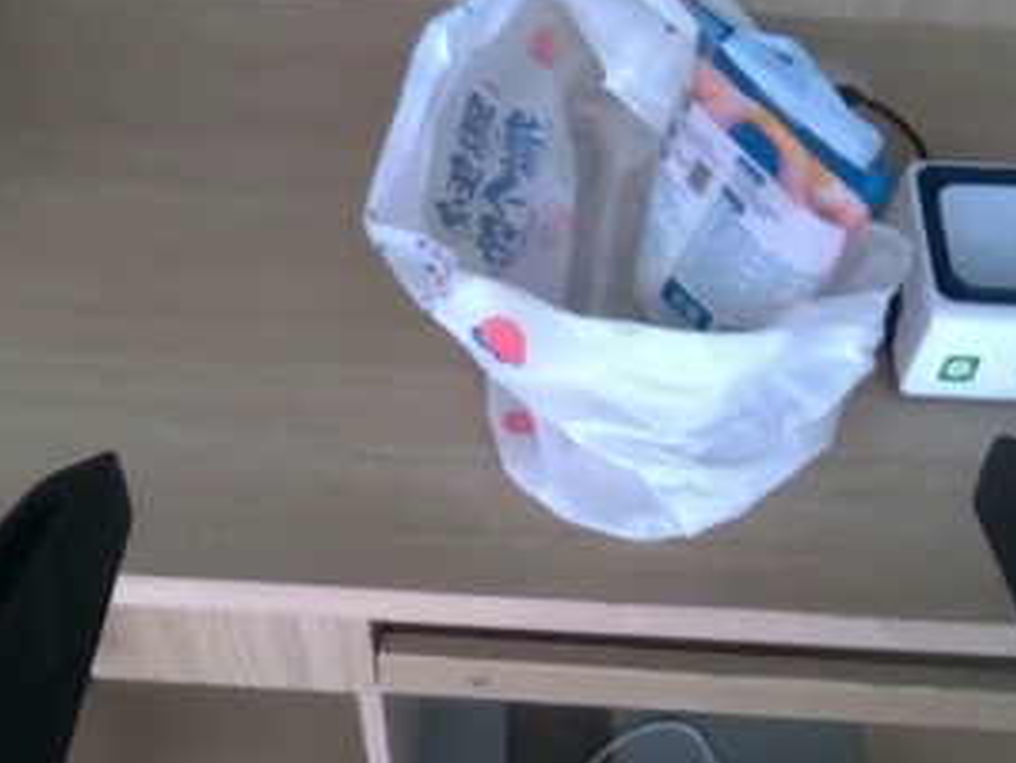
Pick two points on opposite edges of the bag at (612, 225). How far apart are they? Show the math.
True size: about 27.3 cm
Edges: (457, 4), (789, 475)
Size in the image = sqrt((789 - 457)^2 + (475 - 4)^2) = 576 px
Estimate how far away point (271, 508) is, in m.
0.52
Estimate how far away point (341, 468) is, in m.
0.54
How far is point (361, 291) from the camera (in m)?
0.60
